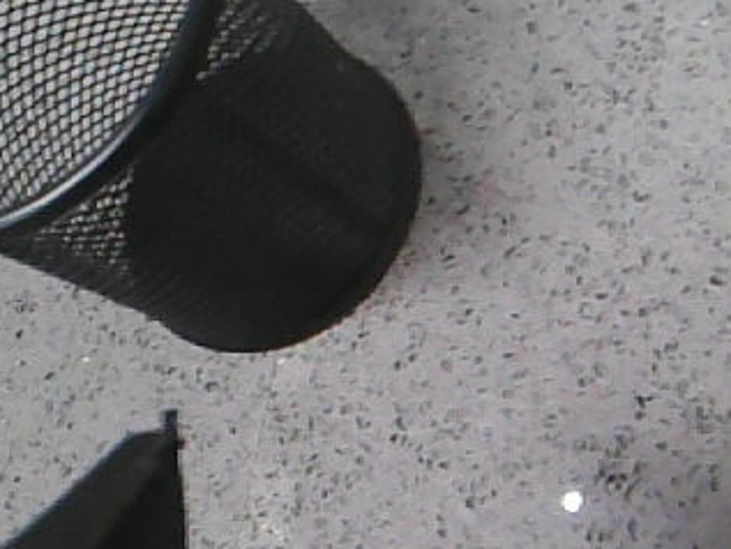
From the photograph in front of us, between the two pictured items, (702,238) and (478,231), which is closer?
(702,238)

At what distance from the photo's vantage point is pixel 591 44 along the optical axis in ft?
0.863

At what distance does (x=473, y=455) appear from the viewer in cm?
24.6

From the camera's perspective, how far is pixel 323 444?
0.262m

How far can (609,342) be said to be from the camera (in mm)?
240

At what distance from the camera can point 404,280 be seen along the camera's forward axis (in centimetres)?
26.6

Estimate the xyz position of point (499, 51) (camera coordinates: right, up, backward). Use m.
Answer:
(0.033, 0.055, -0.273)

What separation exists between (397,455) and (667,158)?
8.9 centimetres

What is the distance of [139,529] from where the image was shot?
10.1 centimetres

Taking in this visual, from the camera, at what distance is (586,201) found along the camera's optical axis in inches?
9.91

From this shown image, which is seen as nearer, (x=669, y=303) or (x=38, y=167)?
(x=669, y=303)

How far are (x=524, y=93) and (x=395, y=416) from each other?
0.082m

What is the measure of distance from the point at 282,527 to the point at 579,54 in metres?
0.129

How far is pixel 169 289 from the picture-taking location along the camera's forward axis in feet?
0.769

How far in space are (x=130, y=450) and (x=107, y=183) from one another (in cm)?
8.4

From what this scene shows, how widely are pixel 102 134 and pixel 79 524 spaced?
0.654ft

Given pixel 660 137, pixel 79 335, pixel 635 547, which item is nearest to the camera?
pixel 635 547

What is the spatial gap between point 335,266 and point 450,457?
0.049 m

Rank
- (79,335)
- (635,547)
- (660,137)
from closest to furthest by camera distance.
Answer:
(635,547), (660,137), (79,335)

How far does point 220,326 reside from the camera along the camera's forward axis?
260 mm

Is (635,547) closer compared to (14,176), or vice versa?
(635,547)

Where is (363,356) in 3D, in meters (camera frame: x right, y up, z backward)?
(0.000, -0.019, -0.265)

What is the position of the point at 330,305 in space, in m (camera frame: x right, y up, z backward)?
(-0.008, -0.007, -0.265)
